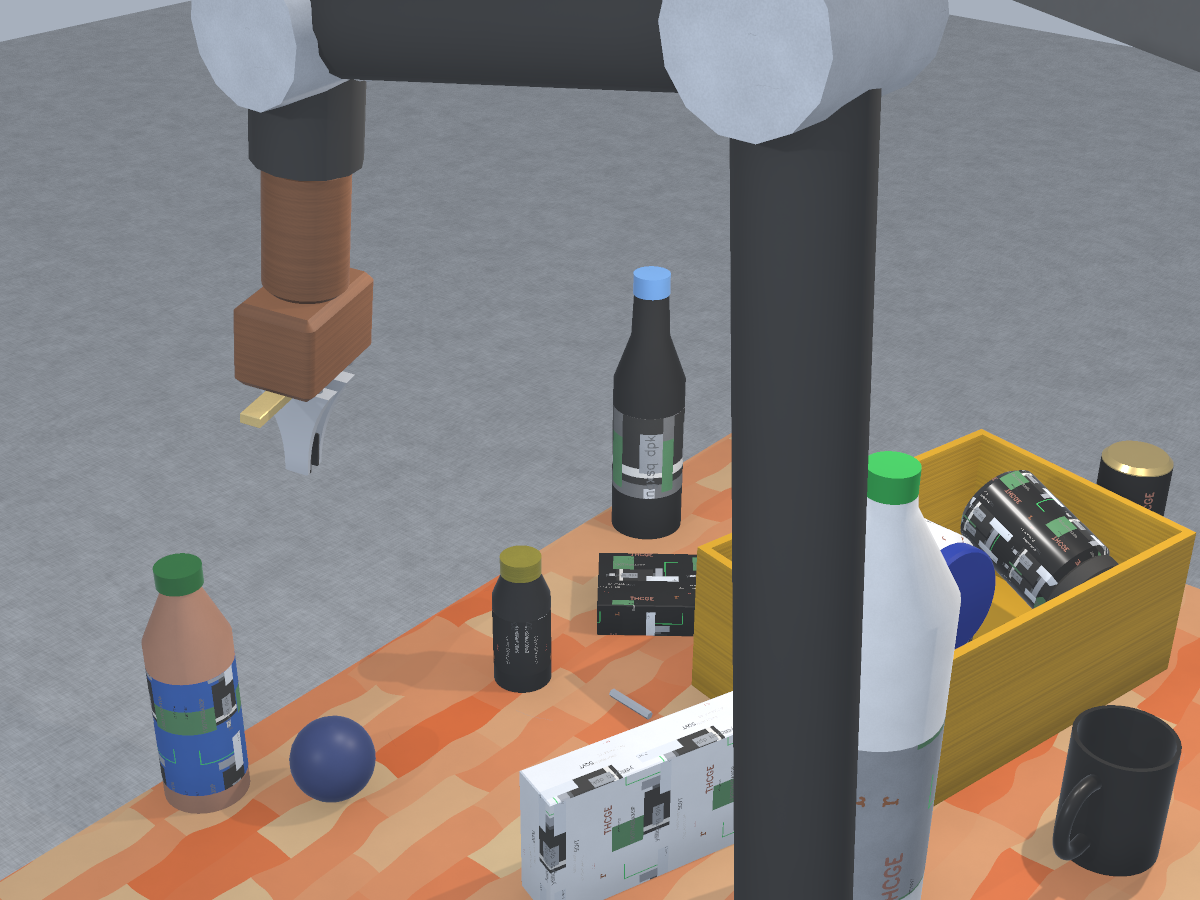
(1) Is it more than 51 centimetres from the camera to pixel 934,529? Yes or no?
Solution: yes
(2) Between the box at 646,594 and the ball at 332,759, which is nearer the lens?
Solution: the ball
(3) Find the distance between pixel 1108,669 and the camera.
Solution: 116 centimetres
